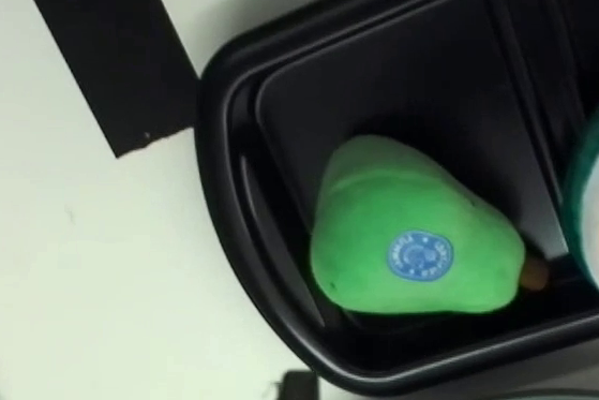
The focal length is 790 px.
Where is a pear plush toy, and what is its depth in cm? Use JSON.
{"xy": [418, 253], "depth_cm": 26.1}
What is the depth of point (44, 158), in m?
0.34
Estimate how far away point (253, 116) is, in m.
0.32
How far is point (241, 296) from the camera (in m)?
0.36
